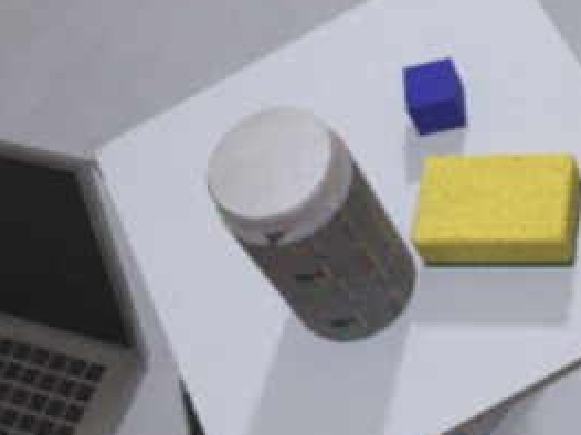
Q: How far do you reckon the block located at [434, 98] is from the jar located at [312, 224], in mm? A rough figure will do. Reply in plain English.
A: The actual distance between the block located at [434, 98] and the jar located at [312, 224] is close to 168 millimeters.
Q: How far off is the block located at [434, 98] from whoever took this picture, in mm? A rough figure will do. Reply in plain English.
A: The camera sees the block located at [434, 98] at a depth of 880 millimeters.
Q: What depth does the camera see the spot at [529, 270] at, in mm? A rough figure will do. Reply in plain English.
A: The spot at [529, 270] is at a depth of 833 millimeters.
